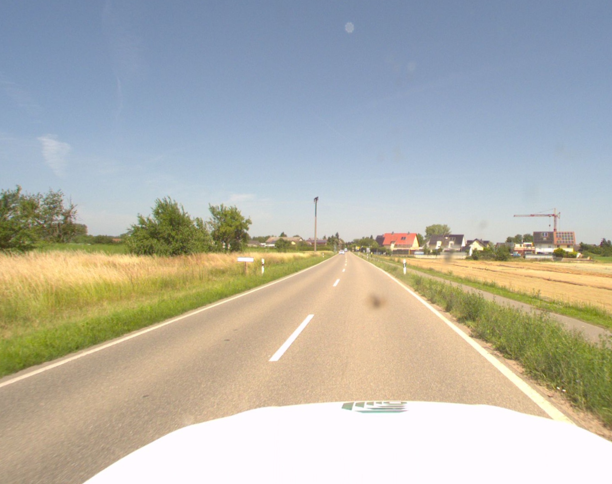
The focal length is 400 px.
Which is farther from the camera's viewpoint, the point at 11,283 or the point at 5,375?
the point at 11,283

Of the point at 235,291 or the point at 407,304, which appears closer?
the point at 407,304

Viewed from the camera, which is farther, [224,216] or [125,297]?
[224,216]

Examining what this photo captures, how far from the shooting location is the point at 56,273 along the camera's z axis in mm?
13874

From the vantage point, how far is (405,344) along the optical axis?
248 inches

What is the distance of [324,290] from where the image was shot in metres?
15.5

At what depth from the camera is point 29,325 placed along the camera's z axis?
386 inches

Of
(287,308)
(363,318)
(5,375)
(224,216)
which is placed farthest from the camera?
(224,216)

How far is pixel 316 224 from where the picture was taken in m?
80.5

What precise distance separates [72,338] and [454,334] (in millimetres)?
6359

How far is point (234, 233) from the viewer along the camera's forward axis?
4183 centimetres

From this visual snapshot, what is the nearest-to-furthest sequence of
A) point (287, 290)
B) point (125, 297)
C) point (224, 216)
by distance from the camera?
point (125, 297) < point (287, 290) < point (224, 216)

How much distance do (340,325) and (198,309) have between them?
4764mm

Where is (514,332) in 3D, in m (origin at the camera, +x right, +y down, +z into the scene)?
(3.27, 1.39, 5.81)

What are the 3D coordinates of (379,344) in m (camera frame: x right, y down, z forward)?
(1.25, 1.66, 6.48)

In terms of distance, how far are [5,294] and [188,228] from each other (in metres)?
24.8

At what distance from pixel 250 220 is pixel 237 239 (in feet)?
7.29

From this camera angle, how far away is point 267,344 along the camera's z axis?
22.0 ft

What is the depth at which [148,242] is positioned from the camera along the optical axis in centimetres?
3317

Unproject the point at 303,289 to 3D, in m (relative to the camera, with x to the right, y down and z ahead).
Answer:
(0.03, 1.87, 16.16)

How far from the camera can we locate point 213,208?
146ft

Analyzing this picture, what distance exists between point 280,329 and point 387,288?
874 cm

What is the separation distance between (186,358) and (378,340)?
2.97 metres
